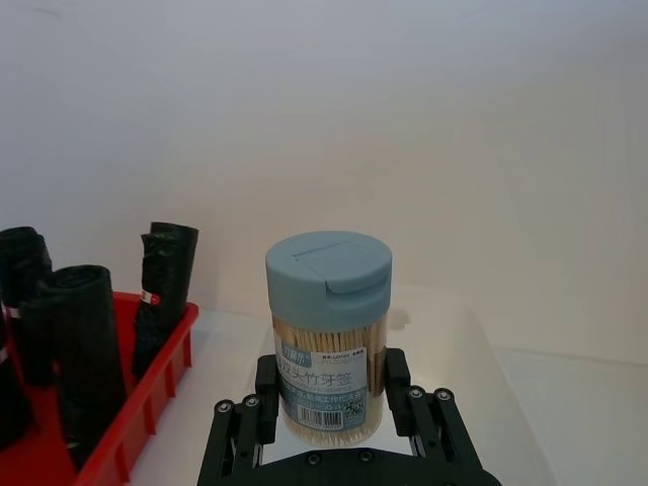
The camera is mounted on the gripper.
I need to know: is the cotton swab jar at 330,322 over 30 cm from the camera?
no
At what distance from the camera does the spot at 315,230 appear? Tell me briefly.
Around 49.2 cm.
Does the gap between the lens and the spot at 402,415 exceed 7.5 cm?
yes
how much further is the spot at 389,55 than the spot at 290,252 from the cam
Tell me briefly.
25.8 cm more distance.
